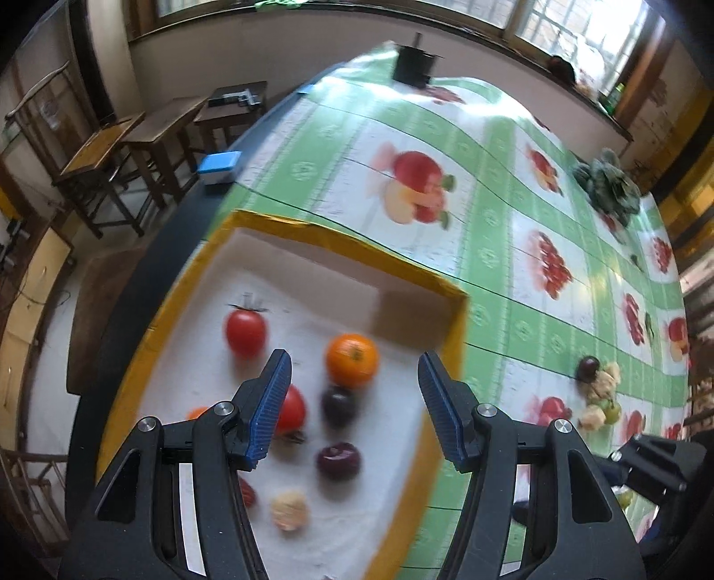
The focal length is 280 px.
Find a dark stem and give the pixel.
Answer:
[246, 308]

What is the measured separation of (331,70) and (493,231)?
0.452 meters

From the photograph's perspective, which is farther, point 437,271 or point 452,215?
point 452,215

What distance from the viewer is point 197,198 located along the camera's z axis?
9.42 inches

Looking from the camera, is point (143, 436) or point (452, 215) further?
point (452, 215)

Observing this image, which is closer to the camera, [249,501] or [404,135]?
[249,501]

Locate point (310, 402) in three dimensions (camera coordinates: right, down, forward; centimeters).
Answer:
(-2.9, 7.5, 17.4)

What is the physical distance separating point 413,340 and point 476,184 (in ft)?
0.661

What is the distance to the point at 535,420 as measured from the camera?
0.185m

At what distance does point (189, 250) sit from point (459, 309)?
8.98 inches

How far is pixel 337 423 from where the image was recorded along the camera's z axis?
0.158 m

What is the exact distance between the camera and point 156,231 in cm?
107.2

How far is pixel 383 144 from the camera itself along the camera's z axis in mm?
251

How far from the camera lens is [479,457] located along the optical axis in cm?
6.1

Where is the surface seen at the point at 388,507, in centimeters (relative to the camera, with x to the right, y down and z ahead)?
(2.4, 15.0, 14.7)

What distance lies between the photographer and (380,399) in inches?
7.17

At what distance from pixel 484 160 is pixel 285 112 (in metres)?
0.277

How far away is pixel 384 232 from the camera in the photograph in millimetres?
236
